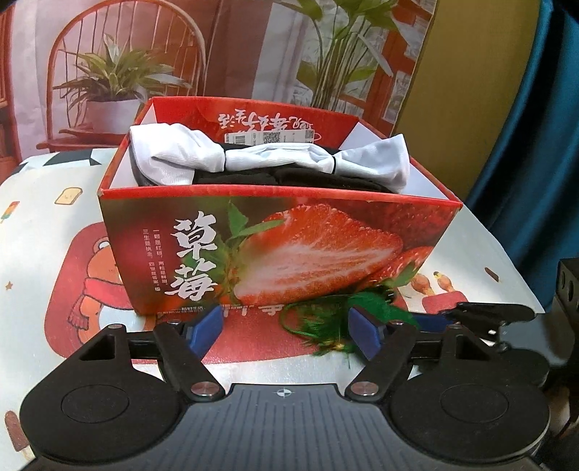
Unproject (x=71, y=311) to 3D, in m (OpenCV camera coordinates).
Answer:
(-0.192, 0.064, 0.181)

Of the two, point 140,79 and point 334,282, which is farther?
point 140,79

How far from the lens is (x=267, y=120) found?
0.33 metres

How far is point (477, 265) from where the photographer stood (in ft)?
1.19

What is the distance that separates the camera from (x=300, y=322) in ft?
0.77

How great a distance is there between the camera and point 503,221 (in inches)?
19.24

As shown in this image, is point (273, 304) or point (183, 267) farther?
point (273, 304)

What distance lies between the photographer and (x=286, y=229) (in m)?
0.18

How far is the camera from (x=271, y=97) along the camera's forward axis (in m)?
0.54

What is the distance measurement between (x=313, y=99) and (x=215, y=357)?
0.57 m

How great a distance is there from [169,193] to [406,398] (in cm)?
13.9

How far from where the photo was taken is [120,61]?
392mm

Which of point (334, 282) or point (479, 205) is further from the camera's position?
point (479, 205)

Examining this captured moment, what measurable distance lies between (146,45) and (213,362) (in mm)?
574

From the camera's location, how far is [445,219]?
224 mm

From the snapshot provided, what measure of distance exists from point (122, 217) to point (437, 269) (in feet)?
1.20

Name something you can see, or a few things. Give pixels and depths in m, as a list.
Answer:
- backdrop (231, 50): 0.449 m
- box (274, 253): 0.191 m

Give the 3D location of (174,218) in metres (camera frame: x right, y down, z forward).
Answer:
(-0.064, -0.012, 0.148)
